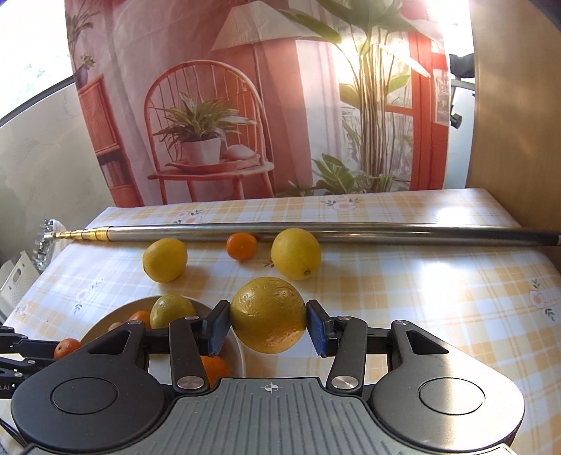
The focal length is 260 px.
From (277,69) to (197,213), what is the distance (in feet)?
1.384

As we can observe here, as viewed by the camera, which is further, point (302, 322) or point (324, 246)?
point (324, 246)

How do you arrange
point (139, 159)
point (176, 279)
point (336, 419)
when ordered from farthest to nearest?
point (139, 159)
point (176, 279)
point (336, 419)

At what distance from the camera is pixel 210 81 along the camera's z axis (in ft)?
1.997

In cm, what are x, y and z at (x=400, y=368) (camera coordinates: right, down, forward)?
(3.5, 3.3, 5.8)

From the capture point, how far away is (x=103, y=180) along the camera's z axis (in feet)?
3.559

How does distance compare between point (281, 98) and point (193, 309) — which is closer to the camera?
point (193, 309)

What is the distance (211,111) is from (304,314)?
2.311ft

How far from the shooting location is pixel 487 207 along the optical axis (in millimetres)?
350

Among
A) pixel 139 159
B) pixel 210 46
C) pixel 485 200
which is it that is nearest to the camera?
pixel 485 200

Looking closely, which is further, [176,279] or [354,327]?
[176,279]

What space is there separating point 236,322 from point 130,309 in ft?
0.631

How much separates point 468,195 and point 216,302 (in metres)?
0.487

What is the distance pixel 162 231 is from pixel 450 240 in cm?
42.0

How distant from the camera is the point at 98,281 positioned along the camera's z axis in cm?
34.9

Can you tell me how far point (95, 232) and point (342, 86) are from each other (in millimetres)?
651

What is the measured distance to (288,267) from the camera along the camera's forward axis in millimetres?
270

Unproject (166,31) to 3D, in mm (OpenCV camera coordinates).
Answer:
(-294, -614, 518)

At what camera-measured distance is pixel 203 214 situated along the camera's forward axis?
46.9 centimetres

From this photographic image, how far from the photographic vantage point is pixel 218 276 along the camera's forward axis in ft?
1.065

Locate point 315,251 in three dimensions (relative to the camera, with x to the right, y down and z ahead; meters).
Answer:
(0.049, 0.007, 0.273)

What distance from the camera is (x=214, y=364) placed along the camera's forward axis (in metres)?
0.186

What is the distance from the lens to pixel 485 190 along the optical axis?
402mm
